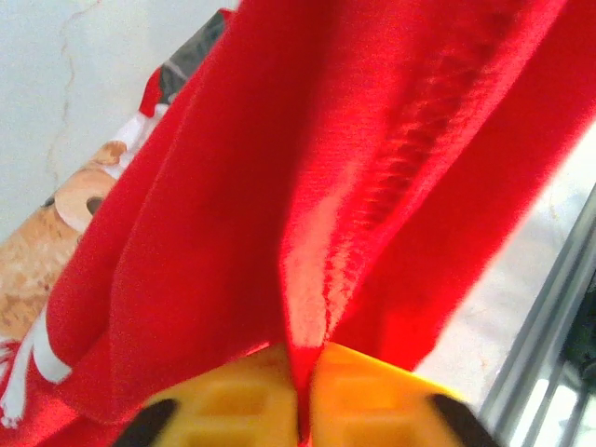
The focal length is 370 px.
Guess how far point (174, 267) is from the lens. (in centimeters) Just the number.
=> 9.2
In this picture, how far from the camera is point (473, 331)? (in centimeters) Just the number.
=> 30.9
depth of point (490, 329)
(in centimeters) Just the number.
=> 31.5
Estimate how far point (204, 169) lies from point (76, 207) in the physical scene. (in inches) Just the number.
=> 7.6
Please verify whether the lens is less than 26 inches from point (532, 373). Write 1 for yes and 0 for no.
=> 1
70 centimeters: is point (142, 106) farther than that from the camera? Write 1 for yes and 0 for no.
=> 0
